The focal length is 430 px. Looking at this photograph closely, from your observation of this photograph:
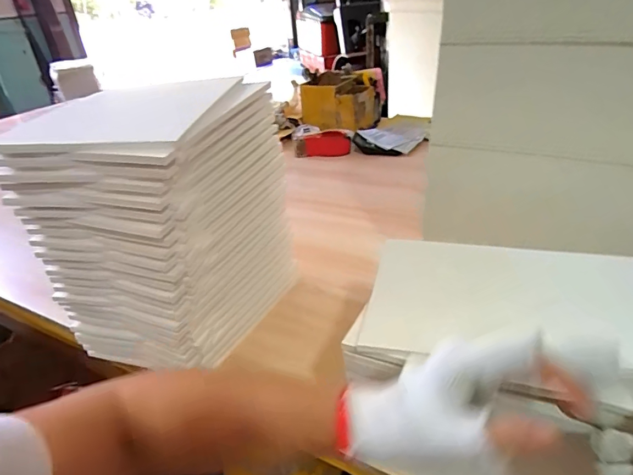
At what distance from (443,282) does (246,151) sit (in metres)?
0.287

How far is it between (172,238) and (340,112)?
3.303 feet

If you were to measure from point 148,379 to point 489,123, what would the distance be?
1.511 ft

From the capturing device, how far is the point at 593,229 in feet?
1.640

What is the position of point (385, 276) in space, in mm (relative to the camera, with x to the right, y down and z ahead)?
(84, 47, 519)

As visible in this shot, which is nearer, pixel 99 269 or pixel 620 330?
pixel 620 330

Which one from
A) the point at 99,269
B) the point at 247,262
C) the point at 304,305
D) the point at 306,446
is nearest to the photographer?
the point at 306,446

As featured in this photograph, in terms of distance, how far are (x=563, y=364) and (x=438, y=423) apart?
7.9cm

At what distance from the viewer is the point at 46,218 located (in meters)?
0.444

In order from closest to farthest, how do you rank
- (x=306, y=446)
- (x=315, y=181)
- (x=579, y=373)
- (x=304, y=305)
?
(x=579, y=373) < (x=306, y=446) < (x=304, y=305) < (x=315, y=181)

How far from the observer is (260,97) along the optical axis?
1.769ft

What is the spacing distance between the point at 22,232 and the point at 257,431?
994 millimetres

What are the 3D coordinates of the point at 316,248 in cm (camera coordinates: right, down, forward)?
(0.1, 2.0, 80.0)

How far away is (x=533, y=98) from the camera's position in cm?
48.3

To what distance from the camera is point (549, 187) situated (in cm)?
51.4

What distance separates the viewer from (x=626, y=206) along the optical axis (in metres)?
0.474

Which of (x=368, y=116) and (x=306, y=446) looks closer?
(x=306, y=446)

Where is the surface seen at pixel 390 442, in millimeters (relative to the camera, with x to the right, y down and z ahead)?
(46, 128, 266)

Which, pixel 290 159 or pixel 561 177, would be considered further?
pixel 290 159

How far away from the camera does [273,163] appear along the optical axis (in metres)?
0.598

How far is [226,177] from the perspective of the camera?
495 mm

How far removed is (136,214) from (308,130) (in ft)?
3.308

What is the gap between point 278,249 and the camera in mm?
653
